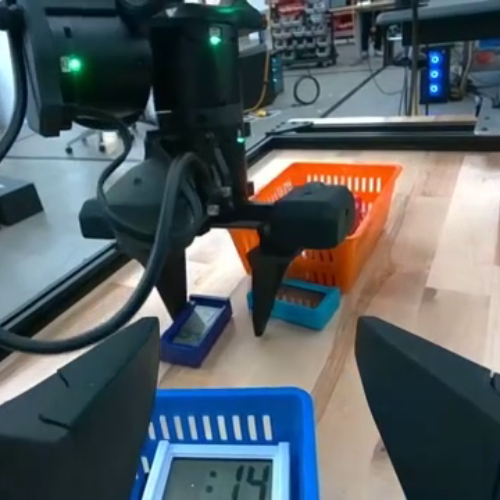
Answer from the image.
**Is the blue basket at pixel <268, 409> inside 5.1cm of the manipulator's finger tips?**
no

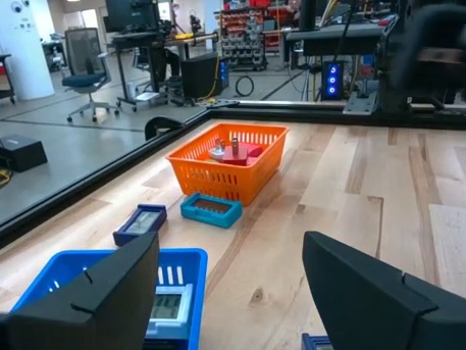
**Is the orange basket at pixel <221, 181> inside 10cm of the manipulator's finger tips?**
no

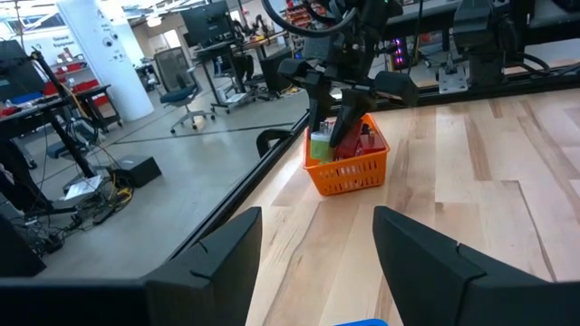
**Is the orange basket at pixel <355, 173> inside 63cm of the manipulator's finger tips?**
yes

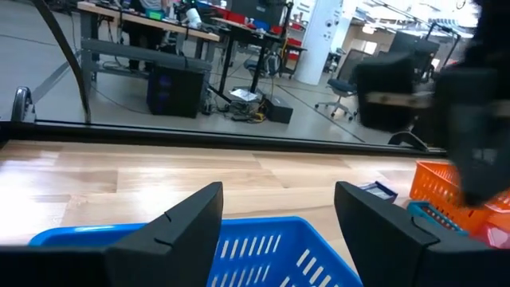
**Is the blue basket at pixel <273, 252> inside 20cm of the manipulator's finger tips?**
yes

